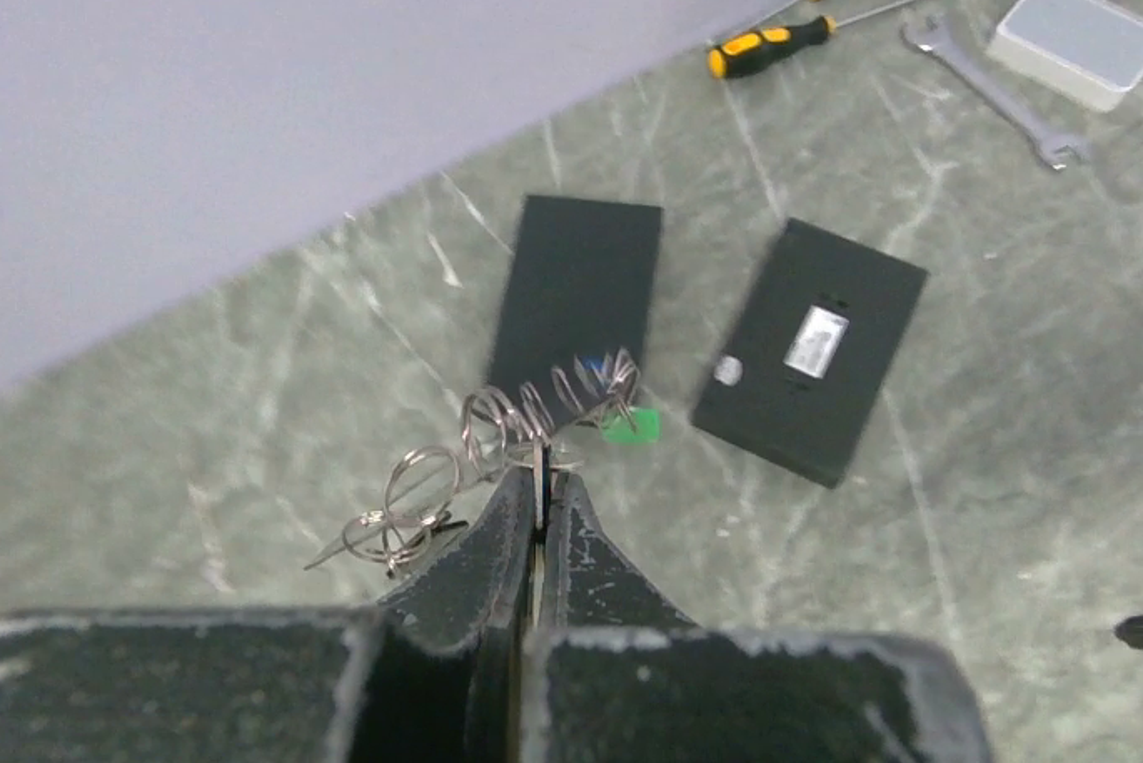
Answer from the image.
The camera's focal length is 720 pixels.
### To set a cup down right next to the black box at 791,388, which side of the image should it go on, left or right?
Right.

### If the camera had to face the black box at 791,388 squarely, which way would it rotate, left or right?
Right.

